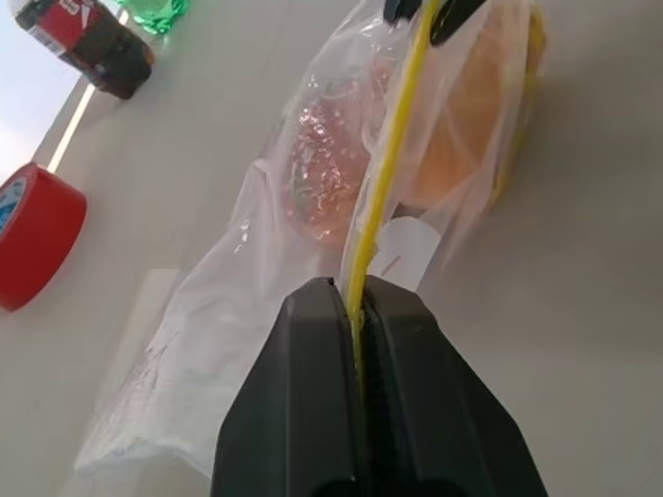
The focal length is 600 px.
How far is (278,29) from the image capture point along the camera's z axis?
0.41 m

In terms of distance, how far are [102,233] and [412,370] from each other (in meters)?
0.40

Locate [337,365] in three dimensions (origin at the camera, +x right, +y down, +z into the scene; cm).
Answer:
(0.1, 1.4, 7.0)

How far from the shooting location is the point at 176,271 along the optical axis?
1.064ft

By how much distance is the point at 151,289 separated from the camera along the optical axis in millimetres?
334

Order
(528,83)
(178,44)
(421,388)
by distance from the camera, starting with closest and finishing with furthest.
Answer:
(421,388)
(528,83)
(178,44)

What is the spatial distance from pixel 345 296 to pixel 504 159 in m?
0.12

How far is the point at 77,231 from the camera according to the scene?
0.44m

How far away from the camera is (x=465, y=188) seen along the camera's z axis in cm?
19.2

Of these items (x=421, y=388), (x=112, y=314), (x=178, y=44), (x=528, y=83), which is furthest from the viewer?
(x=178, y=44)

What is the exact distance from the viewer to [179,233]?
348 millimetres

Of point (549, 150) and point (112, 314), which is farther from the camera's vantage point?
point (112, 314)

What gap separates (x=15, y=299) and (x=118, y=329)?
14.0cm

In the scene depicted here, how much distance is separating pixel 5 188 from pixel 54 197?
6.1cm

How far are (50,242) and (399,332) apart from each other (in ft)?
1.33

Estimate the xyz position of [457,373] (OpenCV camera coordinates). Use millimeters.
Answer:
(15, 15, 70)

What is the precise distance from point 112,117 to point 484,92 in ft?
1.51

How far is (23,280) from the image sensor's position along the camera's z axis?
0.41m

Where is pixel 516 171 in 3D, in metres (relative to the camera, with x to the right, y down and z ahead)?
(0.062, -0.026, 0.205)

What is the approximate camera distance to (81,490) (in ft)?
0.88

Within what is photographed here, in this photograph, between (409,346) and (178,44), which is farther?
(178,44)

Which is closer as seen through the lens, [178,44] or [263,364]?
[263,364]

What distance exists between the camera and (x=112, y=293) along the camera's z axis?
36.8 cm
